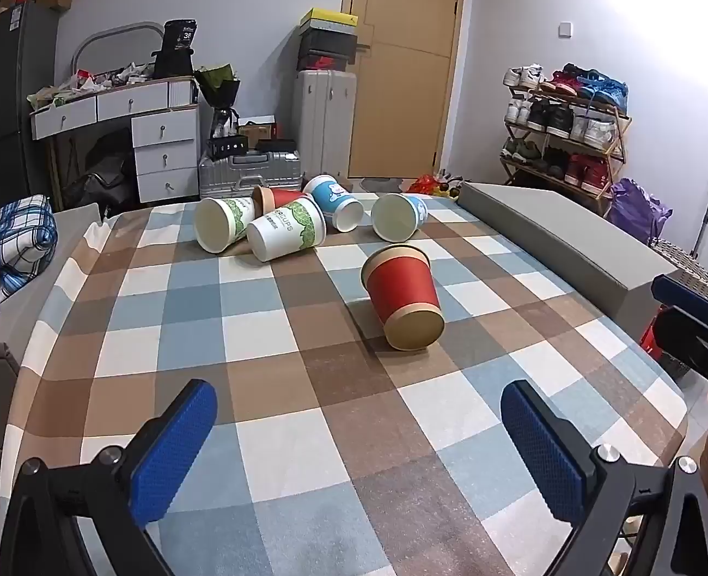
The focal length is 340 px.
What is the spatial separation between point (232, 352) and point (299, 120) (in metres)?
1.616

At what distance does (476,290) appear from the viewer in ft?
1.317

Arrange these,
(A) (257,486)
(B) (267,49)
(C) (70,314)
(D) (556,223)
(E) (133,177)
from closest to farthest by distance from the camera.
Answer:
1. (A) (257,486)
2. (C) (70,314)
3. (D) (556,223)
4. (E) (133,177)
5. (B) (267,49)

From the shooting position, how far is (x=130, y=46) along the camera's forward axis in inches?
48.36

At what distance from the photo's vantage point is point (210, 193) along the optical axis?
138.4 cm

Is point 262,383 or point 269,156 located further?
point 269,156

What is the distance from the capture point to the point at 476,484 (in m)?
0.187

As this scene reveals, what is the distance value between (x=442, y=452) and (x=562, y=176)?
5.110 ft

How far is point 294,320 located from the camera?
0.318m

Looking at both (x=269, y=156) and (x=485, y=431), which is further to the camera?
(x=269, y=156)

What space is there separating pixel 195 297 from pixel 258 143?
131.7 centimetres

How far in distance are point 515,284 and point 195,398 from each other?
43.0 centimetres

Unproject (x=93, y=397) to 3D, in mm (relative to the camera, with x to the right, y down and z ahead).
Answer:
(-212, 89, 201)

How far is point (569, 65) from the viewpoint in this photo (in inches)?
43.61

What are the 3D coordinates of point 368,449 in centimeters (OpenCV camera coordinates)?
(1.0, 11.0, 21.0)

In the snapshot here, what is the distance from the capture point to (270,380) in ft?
0.831

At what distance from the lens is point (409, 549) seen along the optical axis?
5.89 inches

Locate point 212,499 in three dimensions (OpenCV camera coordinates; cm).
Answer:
(-8.7, 12.9, 16.2)

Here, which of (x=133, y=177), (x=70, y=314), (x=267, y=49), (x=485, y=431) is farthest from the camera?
(x=267, y=49)

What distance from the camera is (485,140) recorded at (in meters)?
2.076

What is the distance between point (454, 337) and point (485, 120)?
88.84 inches

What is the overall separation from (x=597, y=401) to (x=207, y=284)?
429mm

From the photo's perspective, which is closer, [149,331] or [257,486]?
[257,486]
